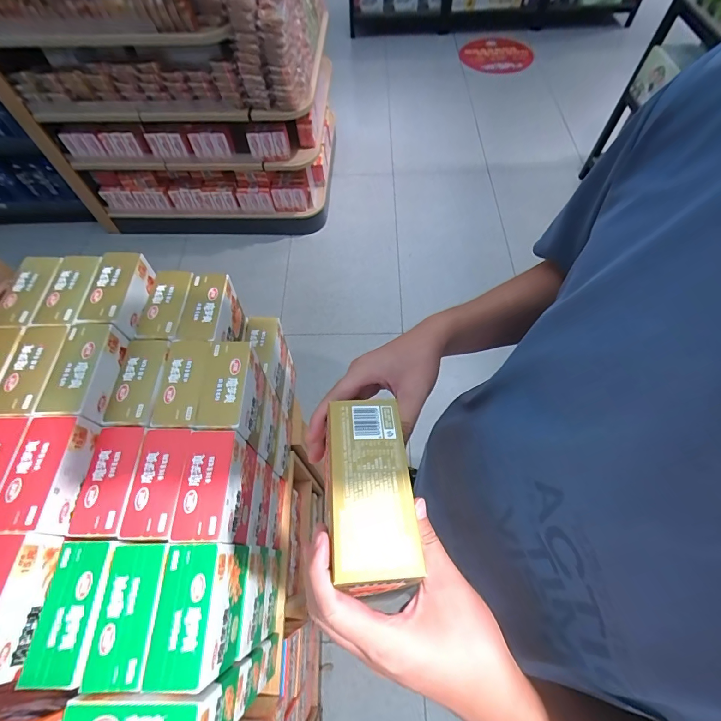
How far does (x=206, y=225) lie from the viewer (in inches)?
81.57

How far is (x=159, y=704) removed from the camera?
36.6cm

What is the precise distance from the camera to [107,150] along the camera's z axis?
176.4 cm

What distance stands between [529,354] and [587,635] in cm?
19.5

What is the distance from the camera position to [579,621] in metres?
0.241

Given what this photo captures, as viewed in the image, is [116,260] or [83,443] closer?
[83,443]

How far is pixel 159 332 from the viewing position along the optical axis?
576 millimetres

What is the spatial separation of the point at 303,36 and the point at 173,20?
1.590ft

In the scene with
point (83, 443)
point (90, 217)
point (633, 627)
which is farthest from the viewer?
point (90, 217)

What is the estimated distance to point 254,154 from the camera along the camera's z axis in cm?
173.9

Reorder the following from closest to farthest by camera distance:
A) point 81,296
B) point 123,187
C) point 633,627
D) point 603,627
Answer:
point 633,627 < point 603,627 < point 81,296 < point 123,187

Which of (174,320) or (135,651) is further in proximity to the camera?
(174,320)

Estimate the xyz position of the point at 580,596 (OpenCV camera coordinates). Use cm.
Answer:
(14.3, 15.3, 24.0)

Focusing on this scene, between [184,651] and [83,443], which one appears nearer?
[184,651]

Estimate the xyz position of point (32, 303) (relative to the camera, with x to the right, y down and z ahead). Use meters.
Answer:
(-0.496, -0.087, 0.557)

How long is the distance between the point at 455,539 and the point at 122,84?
209.3cm

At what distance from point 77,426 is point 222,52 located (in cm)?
153.5

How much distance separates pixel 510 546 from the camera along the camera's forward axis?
31.0 cm

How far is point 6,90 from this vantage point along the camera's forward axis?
1.575 m

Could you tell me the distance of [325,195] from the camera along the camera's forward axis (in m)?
2.093

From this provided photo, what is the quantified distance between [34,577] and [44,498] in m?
0.084

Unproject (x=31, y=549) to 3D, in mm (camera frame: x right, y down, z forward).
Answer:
(-365, 209, 408)

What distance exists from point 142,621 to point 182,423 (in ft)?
0.732
